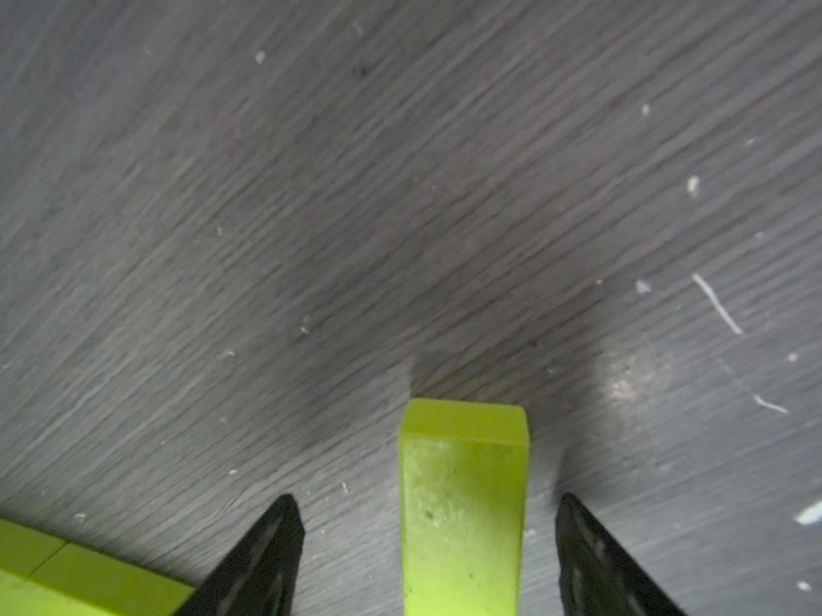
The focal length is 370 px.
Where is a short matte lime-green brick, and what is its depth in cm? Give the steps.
Location: (465, 444)
Endpoints: (401, 514), (523, 514)
Size in pixels = 523 - 401 = 122 px
Real size ~ 2.7 cm
Distance from the camera = focal length * real size / size in pixels = 370 * 2.7 / 122 = 8.2 cm
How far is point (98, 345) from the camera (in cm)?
11.1
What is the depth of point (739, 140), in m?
0.07
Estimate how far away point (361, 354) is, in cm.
9.7
